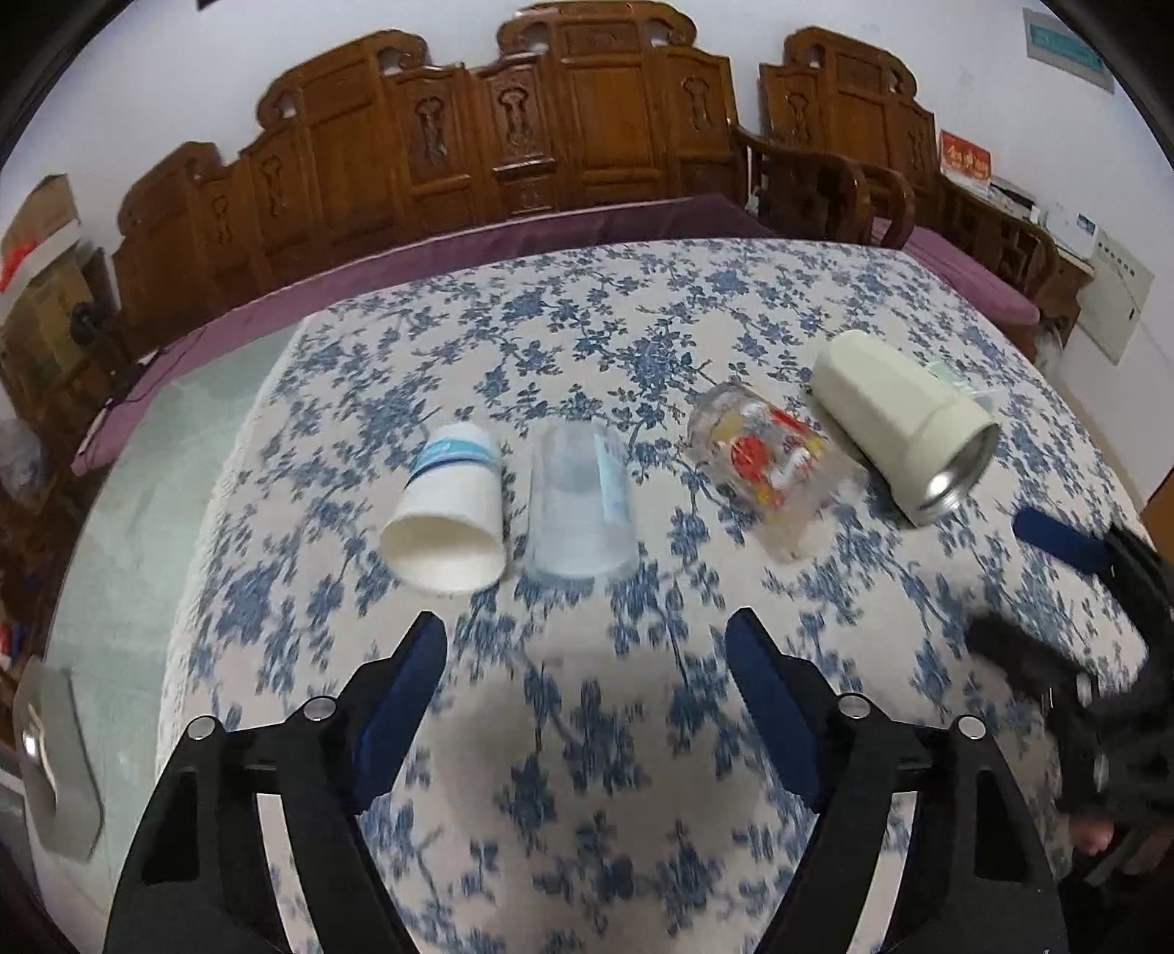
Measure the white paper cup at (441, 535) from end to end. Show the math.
Real span ~ 9.8 cm
Opposite edges: (436, 432), (445, 594)
Span in the image = sqrt((445 - 436)**2 + (594 - 432)**2) = 162 px
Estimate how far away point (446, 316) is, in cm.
45.6
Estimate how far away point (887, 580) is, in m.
0.231
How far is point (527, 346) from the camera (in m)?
0.403
